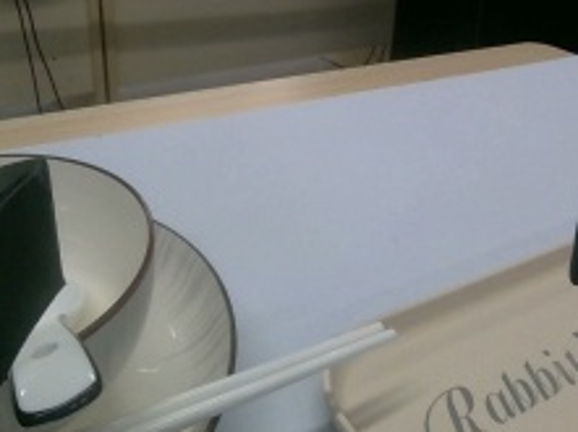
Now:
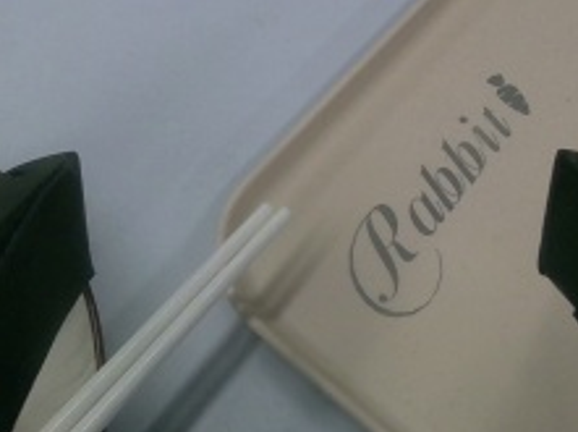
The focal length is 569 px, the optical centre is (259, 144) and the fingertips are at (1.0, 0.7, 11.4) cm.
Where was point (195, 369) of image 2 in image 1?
out of view
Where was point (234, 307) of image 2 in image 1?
[326, 403]
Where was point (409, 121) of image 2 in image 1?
[499, 338]
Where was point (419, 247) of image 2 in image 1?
[489, 429]
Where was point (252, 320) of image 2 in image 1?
[340, 416]
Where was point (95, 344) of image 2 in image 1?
[230, 353]
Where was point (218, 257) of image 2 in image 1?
[329, 344]
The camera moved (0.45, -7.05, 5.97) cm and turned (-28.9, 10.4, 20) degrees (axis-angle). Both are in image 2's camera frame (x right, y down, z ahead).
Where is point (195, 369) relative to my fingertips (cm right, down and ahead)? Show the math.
Same point in image 1: out of view, so can't triangulate
Depth ≈ 17.0 cm
Right of the camera = (x - centre x) × depth / focal length = (195 - 259) × 17.0 / 569 = -1.9 cm
Down from the camera = (y - centre y) × depth / focal length = (369 - 144) × 17.0 / 569 = 6.7 cm
Offset = (right, down, depth) - fingertips = (-1.9, 6.7, 17.0) - (1.0, 0.7, 11.4) = (-2.9, 6.0, 5.6) cm
Would the fingertips close on that exact spot? no
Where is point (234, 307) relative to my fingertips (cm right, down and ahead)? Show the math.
Same point in image 1: (326, 403)
Lens distortion: small
With the camera's turn undone = (326, 403) rotated by (28.9, -10.4, -20) degrees = (250, 86)
Shift in y = 86 - 307 = -221 px
Pixels from centre = 86 - 144 = -58 px
Depth = (focal length × move down - pixels from centre × move ahead) / shift = (569 × (-7.05) - (-58) × 5.97) / (-221) = (-4011.45 - (-346.26)) / (-221) = -3665.19 / (-221) = 16.6 cm
Right of the camera = (x - centre x) × depth / focal length = (234 - 259) × 16.6 / 569 = -0.7 cm
Down from the camera = (y - centre y) × depth / focal length = (307 - 144) × 16.6 / 569 = 4.8 cm
Offset = (right, down, depth) - fingertips = (-0.7, 4.8, 16.6) - (1.0, 0.7, 11.4) = (-1.7, 4.1, 5.2) cm
Would the fingertips close on that exact spot? no
